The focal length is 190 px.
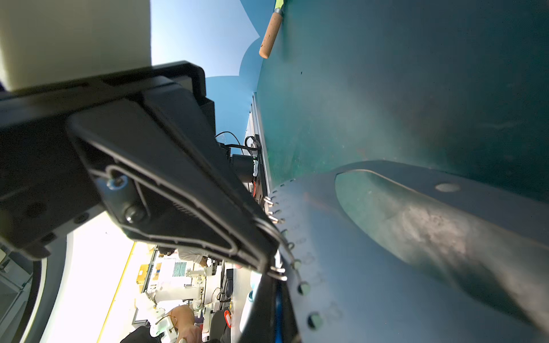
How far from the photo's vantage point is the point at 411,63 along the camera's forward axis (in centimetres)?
11.2

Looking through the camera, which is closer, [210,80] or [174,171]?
[174,171]

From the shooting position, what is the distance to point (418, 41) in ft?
0.359

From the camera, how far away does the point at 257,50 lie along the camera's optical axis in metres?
0.601

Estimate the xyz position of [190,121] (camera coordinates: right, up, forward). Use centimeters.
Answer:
(-3.5, 1.4, 7.9)

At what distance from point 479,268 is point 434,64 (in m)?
0.089

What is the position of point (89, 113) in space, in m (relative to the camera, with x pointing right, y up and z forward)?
(-0.062, 0.013, 0.064)

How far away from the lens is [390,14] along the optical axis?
5.16 inches

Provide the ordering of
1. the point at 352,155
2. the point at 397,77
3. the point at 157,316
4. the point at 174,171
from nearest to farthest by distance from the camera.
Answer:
the point at 174,171 < the point at 397,77 < the point at 352,155 < the point at 157,316

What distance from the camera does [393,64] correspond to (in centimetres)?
12.4

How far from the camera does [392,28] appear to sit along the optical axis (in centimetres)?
12.8

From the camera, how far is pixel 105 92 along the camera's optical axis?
0.240 ft

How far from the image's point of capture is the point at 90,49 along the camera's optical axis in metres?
0.075

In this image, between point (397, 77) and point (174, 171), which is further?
point (397, 77)

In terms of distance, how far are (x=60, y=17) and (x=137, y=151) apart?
50mm

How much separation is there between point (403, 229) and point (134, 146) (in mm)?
131

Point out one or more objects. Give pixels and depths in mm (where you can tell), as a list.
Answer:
- cork handle (268,32): 393 mm
- keyring (276,232)

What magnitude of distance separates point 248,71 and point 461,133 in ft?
2.080
